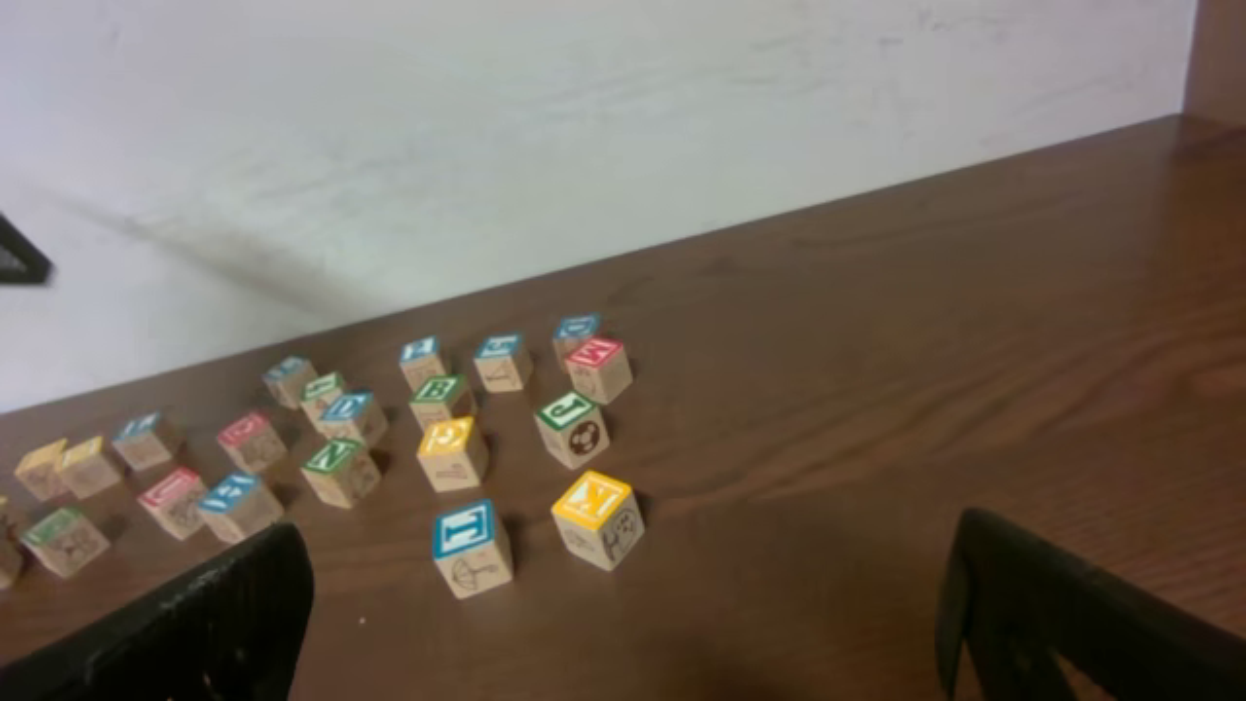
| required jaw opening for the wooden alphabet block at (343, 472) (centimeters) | 4 |
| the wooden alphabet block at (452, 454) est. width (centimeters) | 4 |
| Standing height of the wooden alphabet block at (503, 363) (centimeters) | 3 |
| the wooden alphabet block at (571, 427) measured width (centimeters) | 4 |
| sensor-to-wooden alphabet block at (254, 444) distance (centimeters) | 44 |
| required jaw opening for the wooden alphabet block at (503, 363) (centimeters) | 4 |
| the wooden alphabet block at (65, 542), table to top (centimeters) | 3 |
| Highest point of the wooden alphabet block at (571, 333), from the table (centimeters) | 3 |
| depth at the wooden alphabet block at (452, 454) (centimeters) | 37 |
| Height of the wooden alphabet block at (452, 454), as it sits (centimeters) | 3 |
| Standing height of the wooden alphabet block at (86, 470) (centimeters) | 3 |
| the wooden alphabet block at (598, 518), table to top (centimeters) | 3 |
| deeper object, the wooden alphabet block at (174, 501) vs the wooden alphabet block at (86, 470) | wooden alphabet block at (86, 470) |
